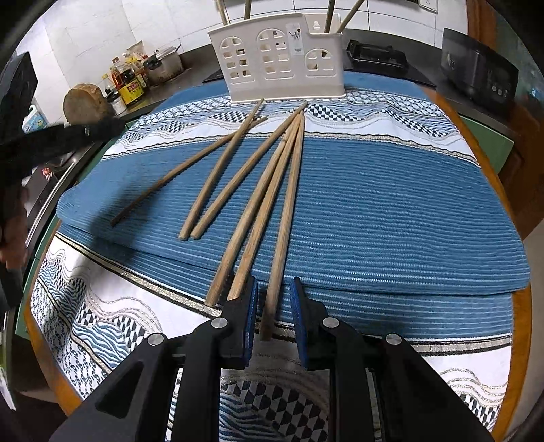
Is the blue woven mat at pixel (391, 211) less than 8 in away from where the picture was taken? Yes
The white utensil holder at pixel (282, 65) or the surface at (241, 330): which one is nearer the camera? surface at (241, 330)
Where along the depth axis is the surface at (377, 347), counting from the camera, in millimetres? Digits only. 66
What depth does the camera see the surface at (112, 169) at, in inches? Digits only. 11.3
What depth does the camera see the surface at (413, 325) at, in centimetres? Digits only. 10.0
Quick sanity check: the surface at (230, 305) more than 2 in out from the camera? Yes
